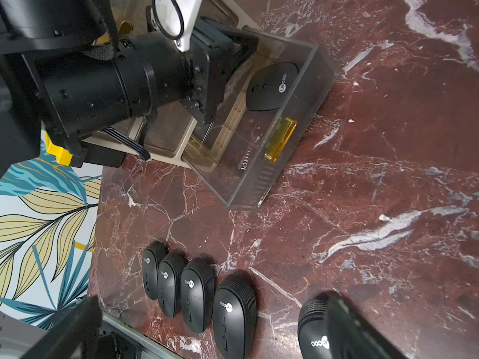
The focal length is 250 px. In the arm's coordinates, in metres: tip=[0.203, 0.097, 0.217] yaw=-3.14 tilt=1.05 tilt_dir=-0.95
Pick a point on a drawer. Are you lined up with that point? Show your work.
Drawer: at (268, 178)
Where the gripper would land if lowered straight down: (367, 279)
Offset right in the picture ≈ -0.086 m
Offset up in the picture ≈ 0.108 m
Picture right, in the arm's axes = (cos(yaw), sin(yaw)) = (cos(-3.14), sin(-3.14)) = (-1.000, -0.002)
Picture up, in the arm's axes = (-sin(yaw), cos(yaw)) = (0.002, -1.000)
Move = offset right · picture right + offset up · picture up = -0.086 · (-1.000, -0.002) + 0.108 · (0.002, -1.000) = (0.086, -0.108) m
New position = tip + move = (0.203, 0.097) + (0.086, -0.108) = (0.289, -0.011) m
Distance to move = √(0.086² + (-0.108)²) = 0.138 m
Lined up (within 0.02 m)? 0.138 ≥ 0.02, so no
